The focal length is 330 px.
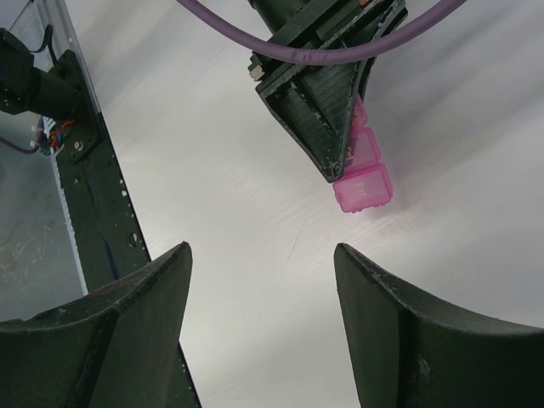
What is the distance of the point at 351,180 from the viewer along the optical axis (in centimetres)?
24.6

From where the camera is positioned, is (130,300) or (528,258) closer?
(130,300)

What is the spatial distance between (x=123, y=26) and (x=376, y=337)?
22.08 inches

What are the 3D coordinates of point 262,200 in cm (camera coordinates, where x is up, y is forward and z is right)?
(0.7, 34.0, -1.0)

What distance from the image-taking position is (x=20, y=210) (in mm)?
558

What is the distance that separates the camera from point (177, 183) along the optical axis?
15.74 inches

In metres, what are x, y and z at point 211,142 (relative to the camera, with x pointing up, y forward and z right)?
(0.074, 0.381, -0.069)

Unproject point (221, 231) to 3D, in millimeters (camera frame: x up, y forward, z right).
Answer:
(-27, 360, -54)

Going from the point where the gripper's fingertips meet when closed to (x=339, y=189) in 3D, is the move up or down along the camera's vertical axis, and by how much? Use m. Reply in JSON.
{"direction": "up", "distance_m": 0.033}

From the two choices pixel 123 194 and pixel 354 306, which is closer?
pixel 354 306

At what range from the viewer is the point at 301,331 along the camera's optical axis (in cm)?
30.4

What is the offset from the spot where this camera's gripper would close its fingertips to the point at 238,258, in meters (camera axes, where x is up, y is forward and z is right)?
(-0.034, 0.197, -0.031)

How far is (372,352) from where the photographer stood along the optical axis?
0.095 m

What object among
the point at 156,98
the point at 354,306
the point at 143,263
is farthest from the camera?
the point at 156,98

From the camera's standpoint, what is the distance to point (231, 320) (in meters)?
0.341

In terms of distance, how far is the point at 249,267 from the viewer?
338 mm

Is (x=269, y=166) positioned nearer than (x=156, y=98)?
Yes

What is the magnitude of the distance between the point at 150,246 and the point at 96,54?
332 mm

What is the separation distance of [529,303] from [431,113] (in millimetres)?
158

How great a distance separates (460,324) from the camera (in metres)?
0.067

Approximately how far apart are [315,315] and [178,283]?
201 millimetres

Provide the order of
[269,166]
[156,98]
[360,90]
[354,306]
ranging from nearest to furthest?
[354,306] → [360,90] → [269,166] → [156,98]

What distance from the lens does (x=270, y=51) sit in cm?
18.4

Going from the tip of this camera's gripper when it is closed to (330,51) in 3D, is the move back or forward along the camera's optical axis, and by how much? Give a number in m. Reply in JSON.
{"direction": "forward", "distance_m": 0.032}

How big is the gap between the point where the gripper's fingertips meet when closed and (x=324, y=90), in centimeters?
12.6

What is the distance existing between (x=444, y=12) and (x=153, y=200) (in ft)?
1.168

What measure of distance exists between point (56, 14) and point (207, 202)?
1.673 ft
